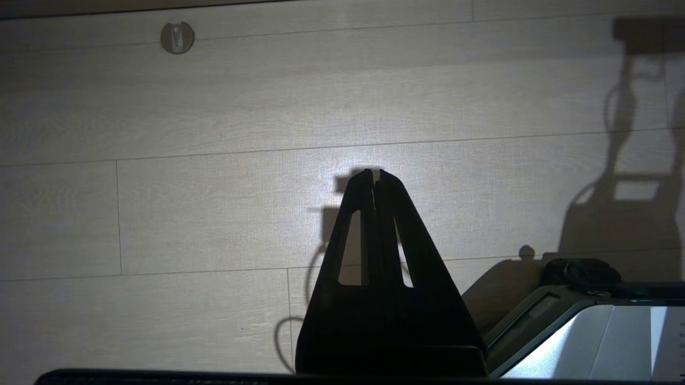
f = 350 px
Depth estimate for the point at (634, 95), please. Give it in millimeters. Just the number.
565
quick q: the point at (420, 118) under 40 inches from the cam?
Yes.
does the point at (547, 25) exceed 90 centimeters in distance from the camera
No.
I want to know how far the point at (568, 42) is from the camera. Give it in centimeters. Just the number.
56.8
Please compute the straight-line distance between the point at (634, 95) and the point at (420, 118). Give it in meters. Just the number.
0.351
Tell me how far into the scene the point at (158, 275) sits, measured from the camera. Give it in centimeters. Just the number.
58.3
